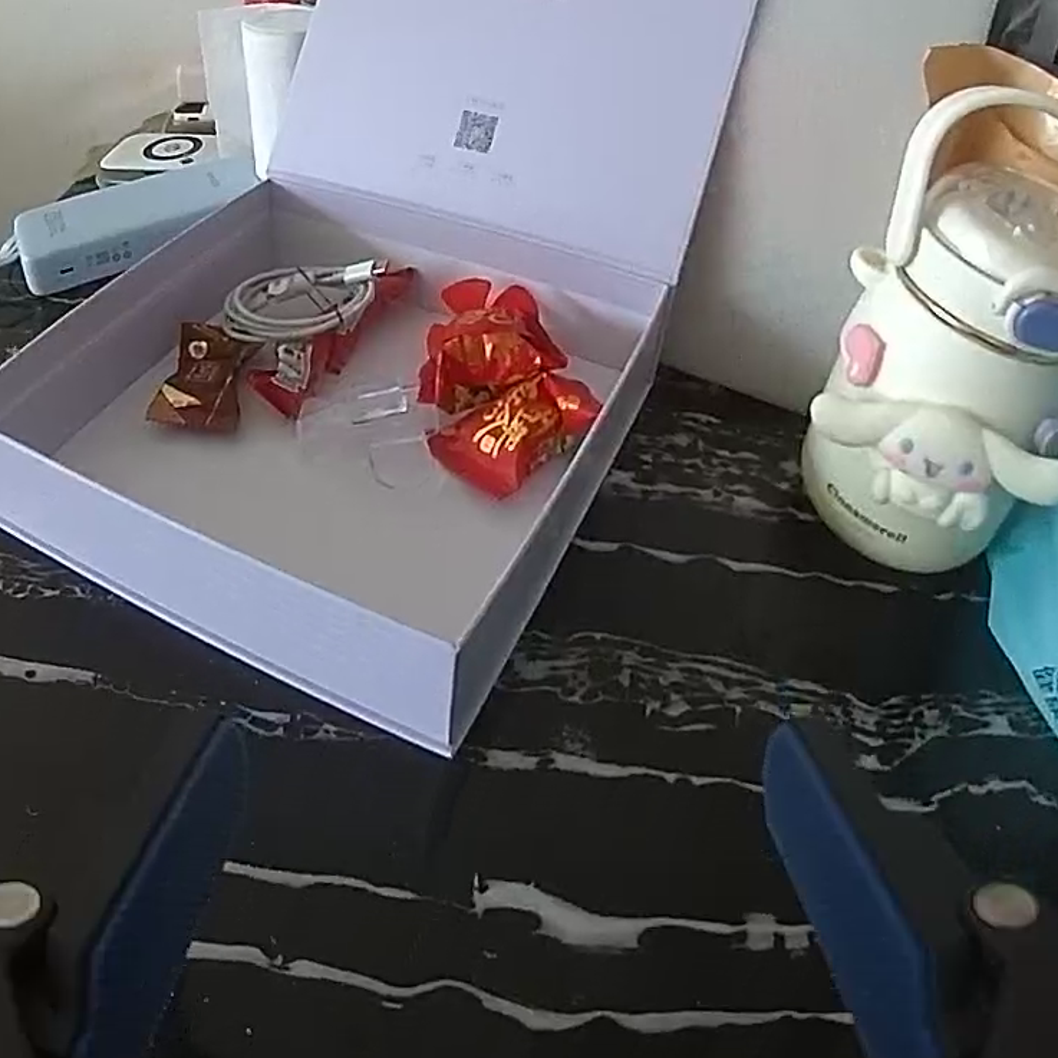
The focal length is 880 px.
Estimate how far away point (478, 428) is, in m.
0.365
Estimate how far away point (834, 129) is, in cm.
36.0
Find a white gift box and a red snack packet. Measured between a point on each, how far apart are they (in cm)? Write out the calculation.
White gift box: at (520, 61), depth ≈ 38.8 cm
Red snack packet: at (527, 424), depth ≈ 35.7 cm
Gap in the image plane ≈ 17.9 cm
Depth gap = 38.8 - 35.7 = 3.1 cm
Total distance = √(gap in the image plane² + depth gap²) = √(17.9² + 3.1²) = 18.2 cm
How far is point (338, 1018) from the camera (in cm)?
21.5
